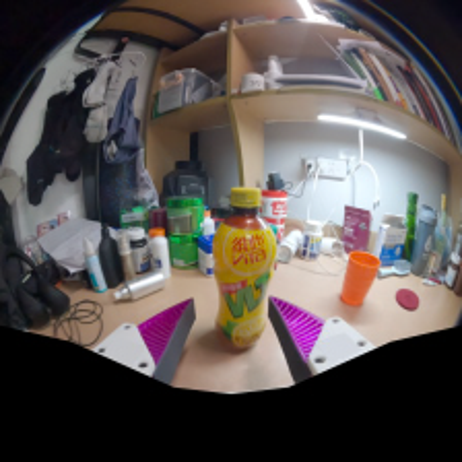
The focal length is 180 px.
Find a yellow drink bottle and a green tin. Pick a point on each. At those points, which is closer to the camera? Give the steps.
Yellow drink bottle: at (246, 271), depth ≈ 16.7 cm
Green tin: at (182, 229), depth ≈ 41.4 cm
Depths: 16.7 < 41.4
Closer to the camera: yellow drink bottle
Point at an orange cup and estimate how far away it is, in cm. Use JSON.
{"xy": [361, 279], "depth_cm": 25.8}
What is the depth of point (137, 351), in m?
0.063
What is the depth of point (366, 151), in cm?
52.3
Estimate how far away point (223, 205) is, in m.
0.669
